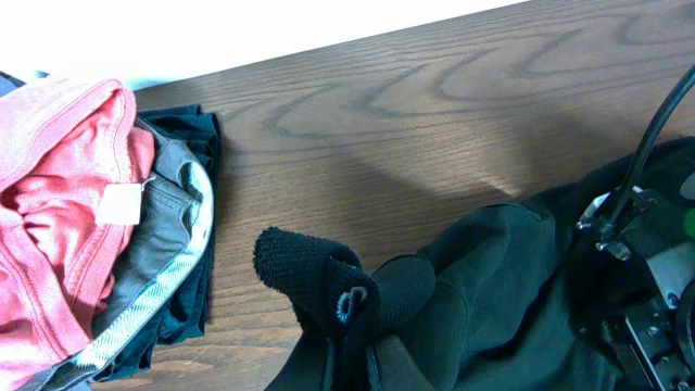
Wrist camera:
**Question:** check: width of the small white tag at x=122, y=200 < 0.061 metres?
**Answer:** Yep

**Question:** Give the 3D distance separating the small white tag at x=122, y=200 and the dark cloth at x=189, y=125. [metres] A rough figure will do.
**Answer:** 0.14 metres

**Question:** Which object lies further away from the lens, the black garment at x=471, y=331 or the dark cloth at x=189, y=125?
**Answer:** The dark cloth

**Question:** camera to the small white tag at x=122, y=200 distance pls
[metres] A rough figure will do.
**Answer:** 0.28 metres

